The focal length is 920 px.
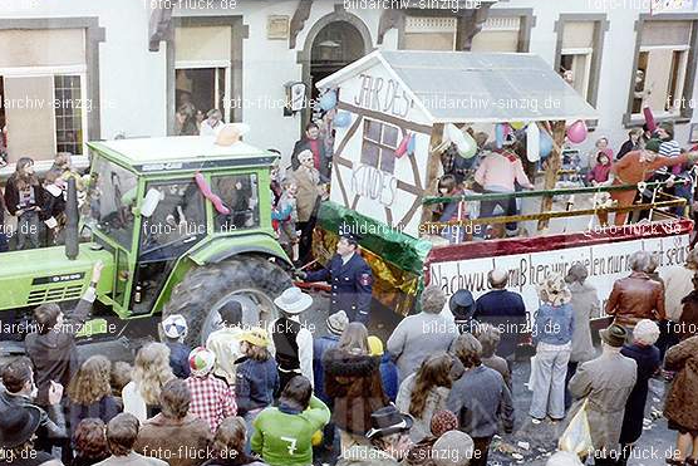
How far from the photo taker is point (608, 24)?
16799 millimetres

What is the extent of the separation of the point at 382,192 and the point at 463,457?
5.66m

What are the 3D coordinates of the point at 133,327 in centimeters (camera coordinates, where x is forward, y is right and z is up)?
(778, -182, -80)

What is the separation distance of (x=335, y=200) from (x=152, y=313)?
339cm

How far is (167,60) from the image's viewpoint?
12.4m

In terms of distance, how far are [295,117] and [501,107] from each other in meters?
4.98

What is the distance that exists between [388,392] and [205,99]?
7510 millimetres

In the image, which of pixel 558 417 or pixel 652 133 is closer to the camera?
pixel 558 417

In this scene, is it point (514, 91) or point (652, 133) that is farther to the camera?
point (652, 133)

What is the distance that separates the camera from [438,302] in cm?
673

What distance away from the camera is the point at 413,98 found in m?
8.97

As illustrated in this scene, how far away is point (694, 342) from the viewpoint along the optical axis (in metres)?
6.92

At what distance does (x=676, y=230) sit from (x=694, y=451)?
137 inches

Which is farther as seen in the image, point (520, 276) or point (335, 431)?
point (520, 276)

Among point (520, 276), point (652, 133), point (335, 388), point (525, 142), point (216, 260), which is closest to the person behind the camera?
point (335, 388)

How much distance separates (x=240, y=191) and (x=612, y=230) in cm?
414

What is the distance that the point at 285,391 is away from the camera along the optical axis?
5091 mm

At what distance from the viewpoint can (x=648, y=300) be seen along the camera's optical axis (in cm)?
783

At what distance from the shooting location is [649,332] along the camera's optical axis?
6.49 metres

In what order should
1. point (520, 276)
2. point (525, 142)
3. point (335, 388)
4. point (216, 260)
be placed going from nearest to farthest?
1. point (335, 388)
2. point (216, 260)
3. point (520, 276)
4. point (525, 142)

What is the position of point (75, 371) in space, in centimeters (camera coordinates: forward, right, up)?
(594, -177, -89)

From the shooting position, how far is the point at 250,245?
766cm

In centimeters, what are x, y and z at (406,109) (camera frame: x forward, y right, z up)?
(921, 57, 122)
